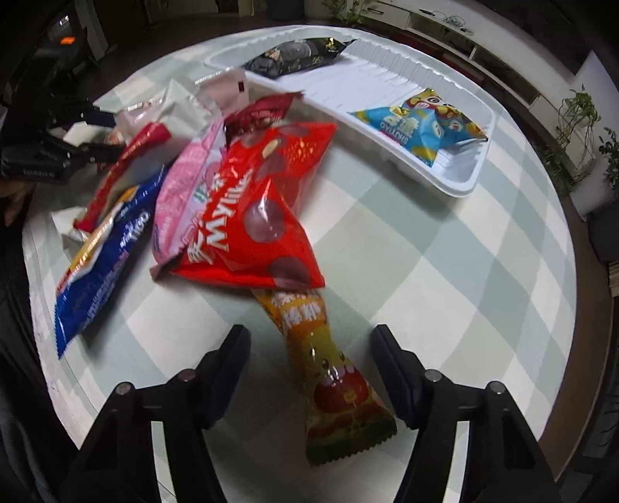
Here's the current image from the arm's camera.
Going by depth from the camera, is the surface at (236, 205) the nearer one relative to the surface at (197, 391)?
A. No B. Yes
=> A.
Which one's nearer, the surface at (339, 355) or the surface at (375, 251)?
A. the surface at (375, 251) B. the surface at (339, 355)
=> B.
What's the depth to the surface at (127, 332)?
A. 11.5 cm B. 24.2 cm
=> A.
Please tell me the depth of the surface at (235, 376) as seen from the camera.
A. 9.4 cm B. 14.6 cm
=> A.
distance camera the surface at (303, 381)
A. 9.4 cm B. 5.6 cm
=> A.
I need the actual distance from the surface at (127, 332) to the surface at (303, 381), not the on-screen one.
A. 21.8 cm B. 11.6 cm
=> B.
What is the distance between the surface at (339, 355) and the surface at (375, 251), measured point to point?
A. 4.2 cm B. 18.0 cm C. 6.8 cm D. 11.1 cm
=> C.
